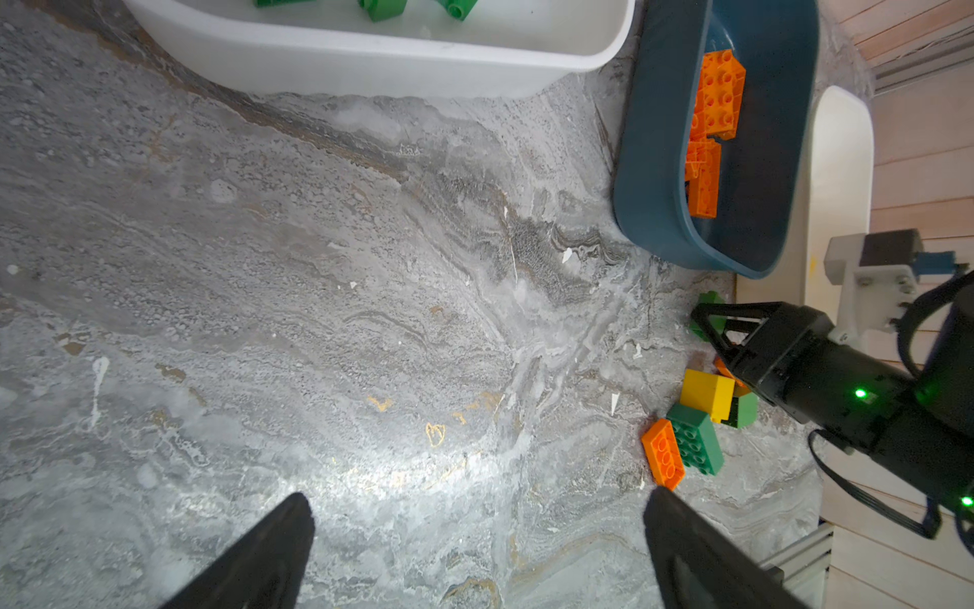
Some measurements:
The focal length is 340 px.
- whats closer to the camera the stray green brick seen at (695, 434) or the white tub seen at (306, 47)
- The white tub.
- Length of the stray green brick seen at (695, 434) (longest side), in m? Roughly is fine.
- I'd guess 0.07 metres.
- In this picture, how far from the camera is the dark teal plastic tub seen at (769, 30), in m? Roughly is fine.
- Its depth is about 0.32 metres.
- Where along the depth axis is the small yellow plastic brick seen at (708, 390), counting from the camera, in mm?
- It's 329 millimetres away.
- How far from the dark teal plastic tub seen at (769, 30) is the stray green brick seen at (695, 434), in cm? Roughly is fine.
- Around 36 centimetres, point to point.
